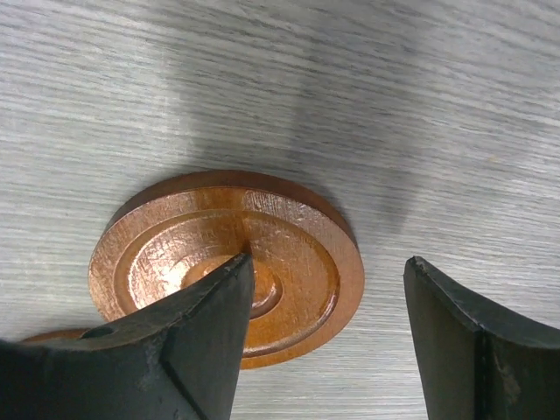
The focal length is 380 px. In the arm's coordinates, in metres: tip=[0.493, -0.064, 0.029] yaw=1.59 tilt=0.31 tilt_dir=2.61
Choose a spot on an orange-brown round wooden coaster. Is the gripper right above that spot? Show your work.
Orange-brown round wooden coaster: at (213, 214)
Spot straight below the gripper: (327, 256)
Offset right in the picture ≈ -0.041 m
Offset up in the picture ≈ 0.024 m
Picture right, in the arm's axes = (cos(yaw), sin(yaw)) = (cos(1.59), sin(1.59)) = (-0.019, 1.000)
Picture up, in the arm's axes = (-sin(yaw), cos(yaw)) = (-1.000, -0.019)
Move = offset right × picture right + offset up × picture up = -0.041 × (-0.019, 1.000) + 0.024 × (-1.000, -0.019) = (-0.023, -0.041) m
New position = tip + move = (0.493, -0.064) + (-0.023, -0.041) = (0.470, -0.105) m
Distance to move = √((-0.023)² + (-0.041)²) = 0.047 m
Lined up (within 0.02 m)? 0.047 ≥ 0.02, so no
